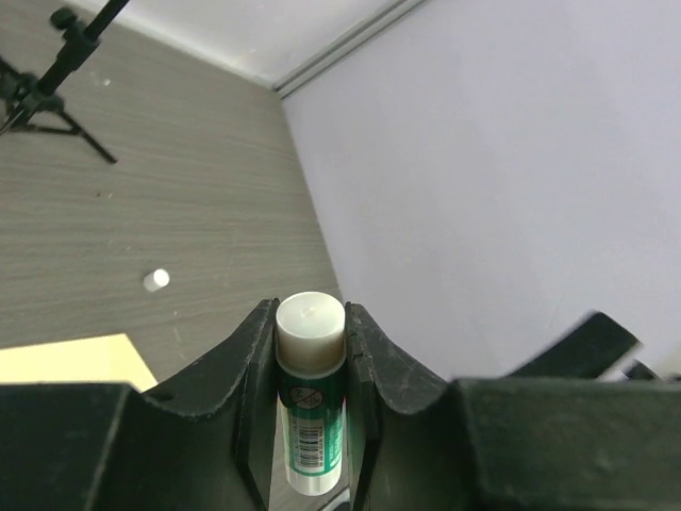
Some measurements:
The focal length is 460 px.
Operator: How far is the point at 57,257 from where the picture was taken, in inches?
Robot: Approximately 17.1 in
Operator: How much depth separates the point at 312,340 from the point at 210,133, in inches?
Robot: Approximately 22.8 in
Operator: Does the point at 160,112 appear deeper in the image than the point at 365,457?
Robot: Yes
